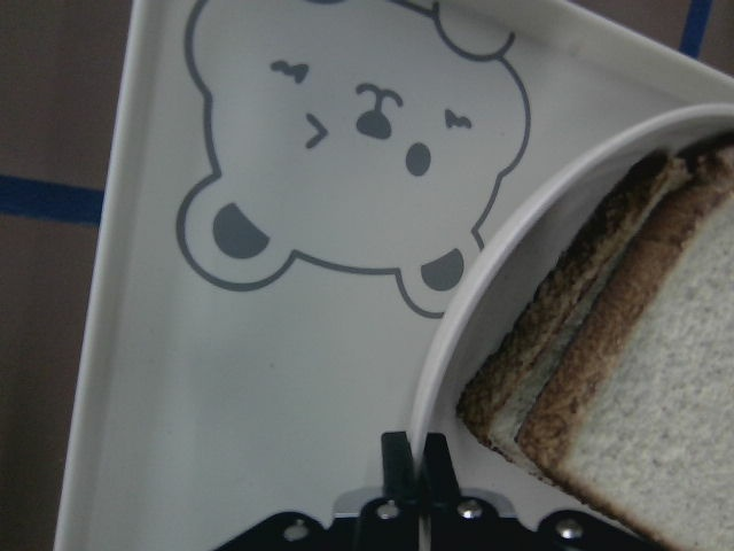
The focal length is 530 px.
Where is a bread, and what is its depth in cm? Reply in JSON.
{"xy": [496, 402], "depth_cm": 17.6}
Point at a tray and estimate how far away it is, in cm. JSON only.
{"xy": [322, 157], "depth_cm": 16.5}
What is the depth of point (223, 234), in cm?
15.8
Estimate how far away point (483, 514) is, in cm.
11.1
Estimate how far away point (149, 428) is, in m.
0.158
